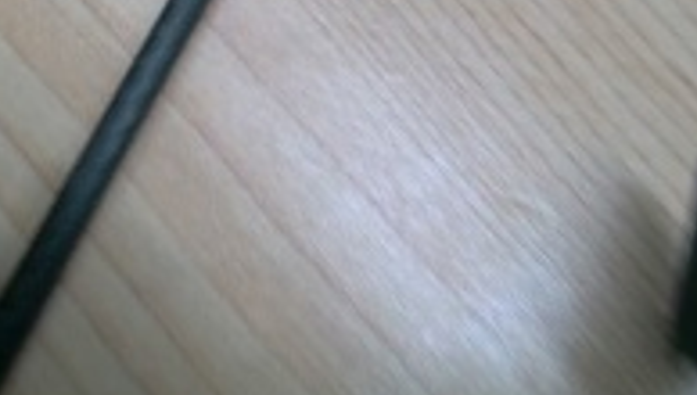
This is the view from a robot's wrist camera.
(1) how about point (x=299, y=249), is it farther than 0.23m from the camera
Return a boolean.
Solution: False
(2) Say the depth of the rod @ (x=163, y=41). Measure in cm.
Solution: About 10.3cm
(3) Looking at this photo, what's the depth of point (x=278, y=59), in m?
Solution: About 0.105m
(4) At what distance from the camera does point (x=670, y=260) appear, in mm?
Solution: About 106mm
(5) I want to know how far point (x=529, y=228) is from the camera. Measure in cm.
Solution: About 10.4cm
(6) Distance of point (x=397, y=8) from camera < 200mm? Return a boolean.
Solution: True
